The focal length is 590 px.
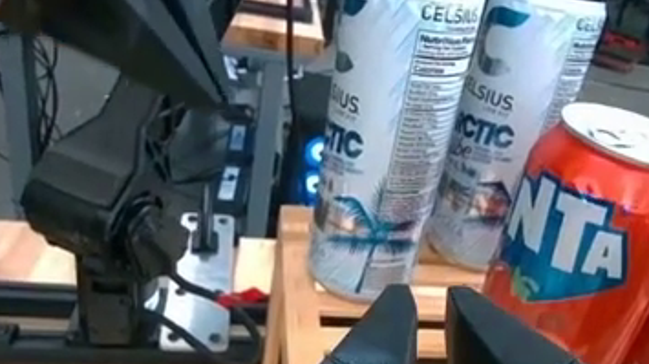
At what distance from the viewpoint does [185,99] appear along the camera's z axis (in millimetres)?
220

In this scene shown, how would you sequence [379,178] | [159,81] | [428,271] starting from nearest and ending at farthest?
[159,81], [379,178], [428,271]

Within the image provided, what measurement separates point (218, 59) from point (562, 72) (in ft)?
0.523

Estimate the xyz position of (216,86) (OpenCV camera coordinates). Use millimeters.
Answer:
(-38, -34, 220)

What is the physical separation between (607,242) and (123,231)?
29.7cm

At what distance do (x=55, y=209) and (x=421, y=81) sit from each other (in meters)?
0.260

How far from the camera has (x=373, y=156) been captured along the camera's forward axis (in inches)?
9.99

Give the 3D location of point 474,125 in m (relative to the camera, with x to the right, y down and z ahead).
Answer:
(0.077, -0.029, 0.299)

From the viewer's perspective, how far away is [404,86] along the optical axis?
0.779ft

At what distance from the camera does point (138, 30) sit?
0.211 meters

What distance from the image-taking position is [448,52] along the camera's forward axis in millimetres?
234

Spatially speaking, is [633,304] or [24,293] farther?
[24,293]

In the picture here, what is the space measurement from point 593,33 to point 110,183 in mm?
288

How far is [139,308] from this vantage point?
443 mm

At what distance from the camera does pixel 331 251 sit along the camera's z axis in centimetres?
28.4

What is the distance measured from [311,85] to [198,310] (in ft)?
5.353

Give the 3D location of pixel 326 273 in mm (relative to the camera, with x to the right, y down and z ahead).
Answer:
(2, 45, 289)

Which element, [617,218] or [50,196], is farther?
[50,196]

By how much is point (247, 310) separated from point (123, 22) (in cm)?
31.9

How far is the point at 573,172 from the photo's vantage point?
0.195 m

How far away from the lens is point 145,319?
452mm

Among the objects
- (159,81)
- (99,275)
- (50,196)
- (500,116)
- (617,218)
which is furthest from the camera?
(99,275)

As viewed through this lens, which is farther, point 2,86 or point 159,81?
point 2,86
